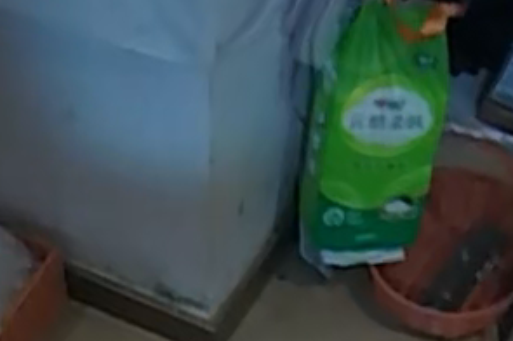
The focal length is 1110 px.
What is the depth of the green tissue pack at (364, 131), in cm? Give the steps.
Edge pixels: (383, 0), (345, 267)
Real size ≈ 34.7 cm
Size in the image = √((383 - 345)² + (267 - 0)²) = 270 px
Distance from the camera = focal length · real size / size in the image = 1110 · 34.7 / 270 = 142.7 cm
